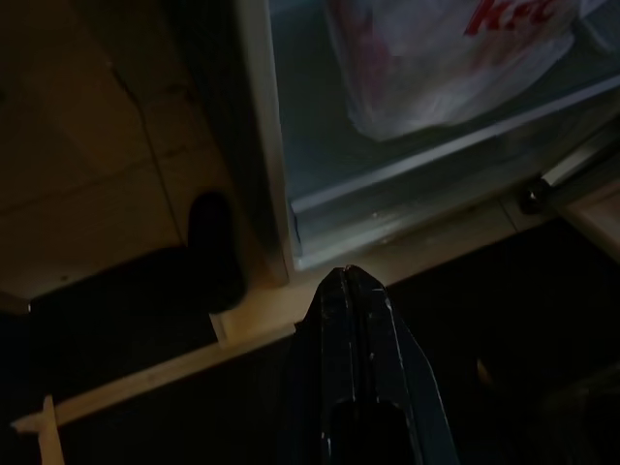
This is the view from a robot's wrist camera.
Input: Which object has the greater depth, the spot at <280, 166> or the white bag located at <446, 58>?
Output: The white bag located at <446, 58>
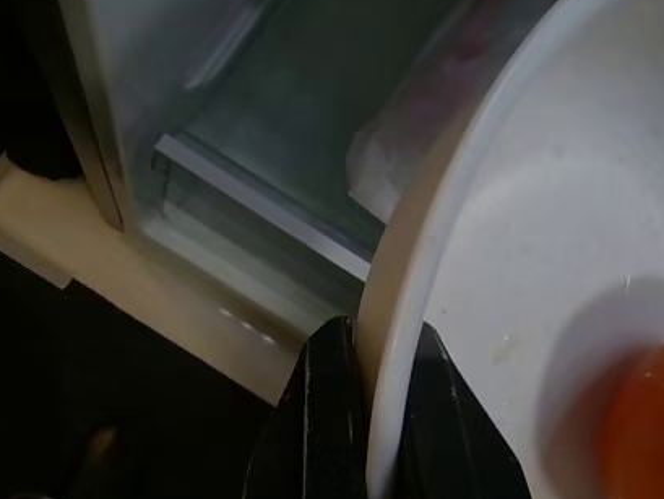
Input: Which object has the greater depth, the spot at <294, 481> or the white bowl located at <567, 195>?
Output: The white bowl located at <567, 195>
